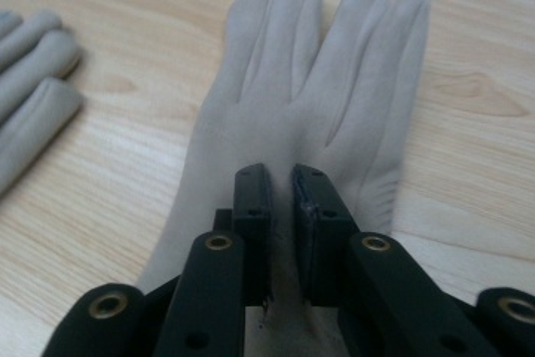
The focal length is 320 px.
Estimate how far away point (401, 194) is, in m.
0.11
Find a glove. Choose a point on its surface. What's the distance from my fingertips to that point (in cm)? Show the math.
Where the fingertips would meet: pixel (271, 197), depth ≈ 11.2 cm
Glove: pixel (308, 103), depth ≈ 11.4 cm
Ahead = object depth − fingertip depth = 11.4 − 11.2 = 0.2 cm
Right of the fingertips ≈ 1.3 cm
Down from the fingertips ≈ -3.3 cm
Straight-line distance = √(ahead² + right² + down²) = √(0.2² + 1.3² + (-3.3)²) = 3.6 cm
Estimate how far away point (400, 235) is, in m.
0.11
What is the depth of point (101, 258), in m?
0.11
